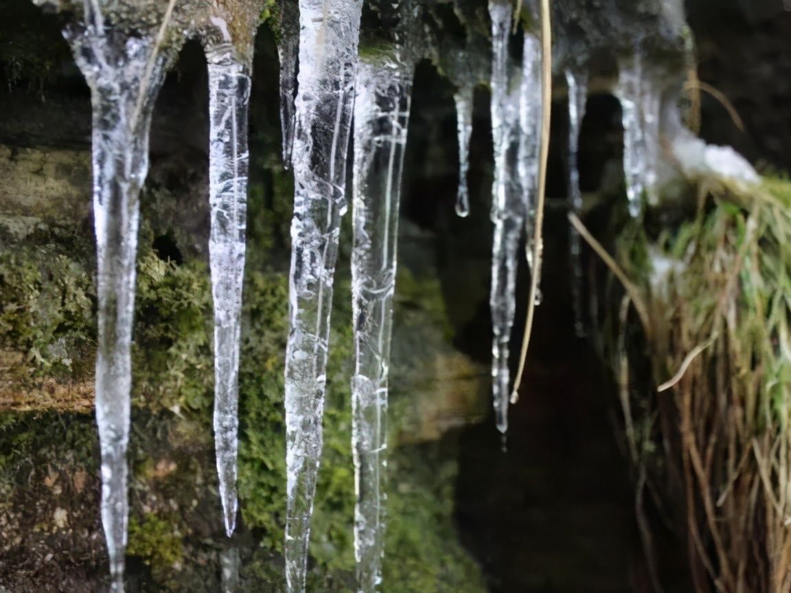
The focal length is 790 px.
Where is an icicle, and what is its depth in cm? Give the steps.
Position in the image: (226, 245)
Edge pixels: (223, 20), (226, 533)
Apparent span = √((226 - 223)² + (533 - 20)²) = 513 px
Physical span ≈ 22.5 cm
Distance = focal length · physical span / apparent span = 790 · 22.5 / 513 = 34.6 cm
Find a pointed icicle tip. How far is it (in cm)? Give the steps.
Position in the image: (463, 146)
Edge pixels: (463, 216), (465, 86)
Apparent span = √((465 - 463)² + (216 - 86)²) = 130 px
Physical span ≈ 7.2 cm
Distance = focal length · physical span / apparent span = 790 · 7.2 / 130 = 43.8 cm
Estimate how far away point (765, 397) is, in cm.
41.1
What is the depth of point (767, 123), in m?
0.505
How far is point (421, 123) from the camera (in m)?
0.487
